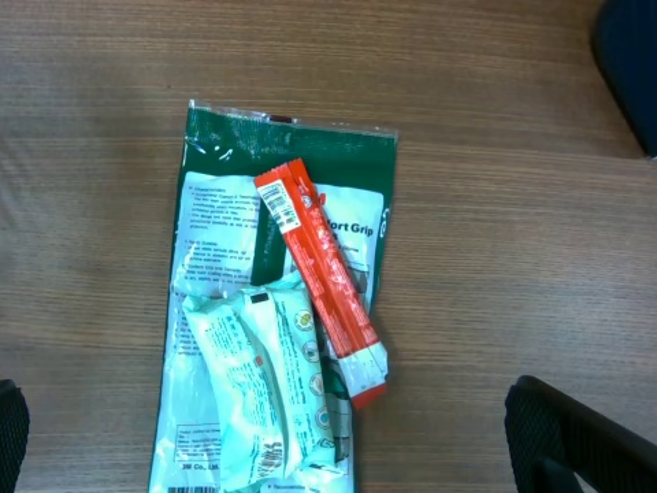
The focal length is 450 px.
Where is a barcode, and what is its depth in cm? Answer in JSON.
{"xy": [273, 192], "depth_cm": 27.4}
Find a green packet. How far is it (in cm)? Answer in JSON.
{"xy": [230, 255], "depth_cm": 28.2}
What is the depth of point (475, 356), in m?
0.30
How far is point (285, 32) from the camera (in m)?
0.30
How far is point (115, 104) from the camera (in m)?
0.29
